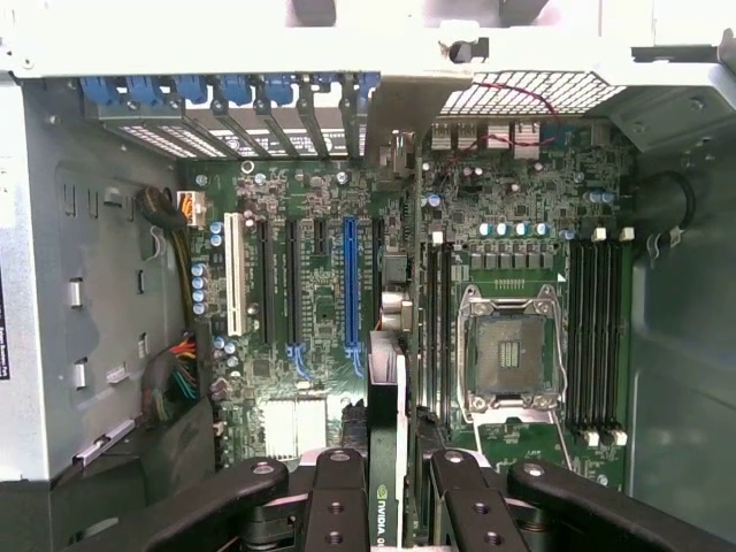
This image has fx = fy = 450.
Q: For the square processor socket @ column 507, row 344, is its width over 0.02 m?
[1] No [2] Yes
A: 2
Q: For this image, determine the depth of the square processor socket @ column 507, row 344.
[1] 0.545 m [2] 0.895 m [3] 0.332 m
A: 3
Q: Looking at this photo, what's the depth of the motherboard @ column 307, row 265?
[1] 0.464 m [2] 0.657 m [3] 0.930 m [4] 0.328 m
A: 4
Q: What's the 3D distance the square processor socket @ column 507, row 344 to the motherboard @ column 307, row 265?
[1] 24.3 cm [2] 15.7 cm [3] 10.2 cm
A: 2
